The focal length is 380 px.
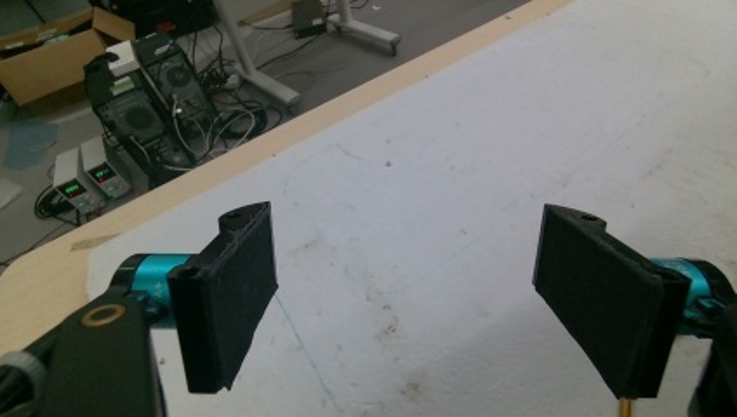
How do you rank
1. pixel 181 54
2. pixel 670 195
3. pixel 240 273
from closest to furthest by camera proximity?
pixel 240 273
pixel 670 195
pixel 181 54

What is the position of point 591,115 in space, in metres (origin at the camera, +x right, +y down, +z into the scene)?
(0.209, -0.088, 0.352)

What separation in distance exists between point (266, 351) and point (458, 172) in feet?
0.69

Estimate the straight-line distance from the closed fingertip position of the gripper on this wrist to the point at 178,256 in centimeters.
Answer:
6.0

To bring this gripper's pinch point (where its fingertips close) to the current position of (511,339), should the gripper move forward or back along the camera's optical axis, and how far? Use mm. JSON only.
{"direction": "forward", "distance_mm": 119}

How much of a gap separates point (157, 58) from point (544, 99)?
4.699ft

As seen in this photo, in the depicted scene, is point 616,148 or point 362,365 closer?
point 362,365

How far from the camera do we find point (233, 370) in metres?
0.08

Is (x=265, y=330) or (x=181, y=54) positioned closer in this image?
(x=265, y=330)

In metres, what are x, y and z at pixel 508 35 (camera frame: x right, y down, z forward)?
(0.176, -0.218, 0.472)

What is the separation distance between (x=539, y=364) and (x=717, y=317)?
0.17 meters

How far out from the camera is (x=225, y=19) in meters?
1.52

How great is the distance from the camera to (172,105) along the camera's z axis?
4.524 feet

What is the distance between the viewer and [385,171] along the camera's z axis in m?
0.35

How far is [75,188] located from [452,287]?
59.52 inches

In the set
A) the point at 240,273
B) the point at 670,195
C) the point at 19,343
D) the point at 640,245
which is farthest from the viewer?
the point at 19,343

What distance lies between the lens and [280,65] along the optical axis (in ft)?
6.11

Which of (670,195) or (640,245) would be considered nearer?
(640,245)

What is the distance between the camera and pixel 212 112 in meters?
1.55

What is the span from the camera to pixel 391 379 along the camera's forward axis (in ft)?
0.75

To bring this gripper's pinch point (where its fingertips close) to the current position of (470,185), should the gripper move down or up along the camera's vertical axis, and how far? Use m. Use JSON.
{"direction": "up", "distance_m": 0.028}

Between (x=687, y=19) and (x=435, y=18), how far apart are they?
1656 mm

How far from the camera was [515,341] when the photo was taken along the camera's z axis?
232 mm

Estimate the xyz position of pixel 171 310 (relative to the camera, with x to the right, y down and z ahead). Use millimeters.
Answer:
(-39, 20, 74)

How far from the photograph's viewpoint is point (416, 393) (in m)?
0.22

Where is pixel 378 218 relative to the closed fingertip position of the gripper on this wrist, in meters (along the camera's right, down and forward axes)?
(-0.002, 0.000, 0.201)

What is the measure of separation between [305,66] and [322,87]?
23.6 cm
